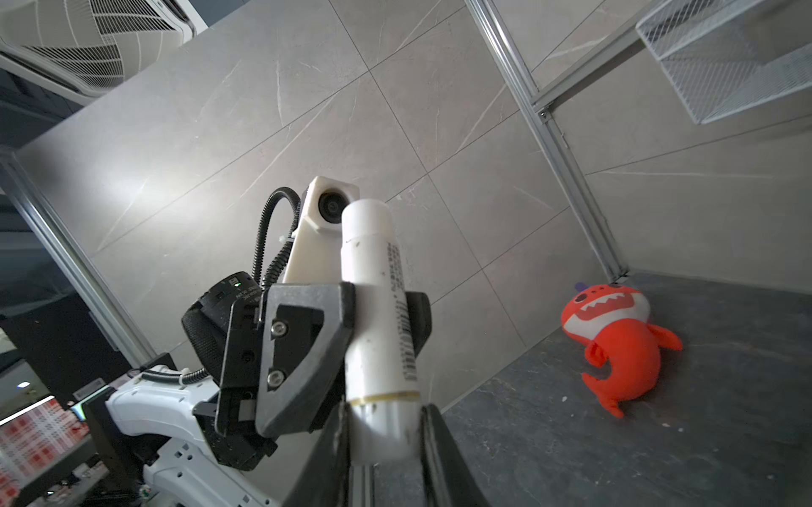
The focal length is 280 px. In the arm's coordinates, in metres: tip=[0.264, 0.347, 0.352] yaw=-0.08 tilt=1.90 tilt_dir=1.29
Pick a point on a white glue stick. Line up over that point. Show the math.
White glue stick: at (379, 360)
Going straight down, the gripper lands at: (384, 416)
Error right in the image ≈ 0.007 m
Error up in the image ≈ 0.000 m
Image right, in the arm's axes = (cos(yaw), sin(yaw)) = (cos(-0.08), sin(-0.08)) = (0.997, -0.080)
Image up, in the arm's axes = (-sin(yaw), cos(yaw)) = (0.080, 0.997)
Move = error right × image right + error up × image up = 0.007 × (0.997, -0.080) + 0.000 × (0.080, 0.997) = (0.007, -0.001) m
Target = tip + move = (0.264, 0.347) + (0.007, -0.001) = (0.271, 0.346) m
Distance to move = √(0.007² + (-0.001)²) = 0.007 m
Lined up before moving (within 0.02 m)? 0.007 < 0.02, so yes
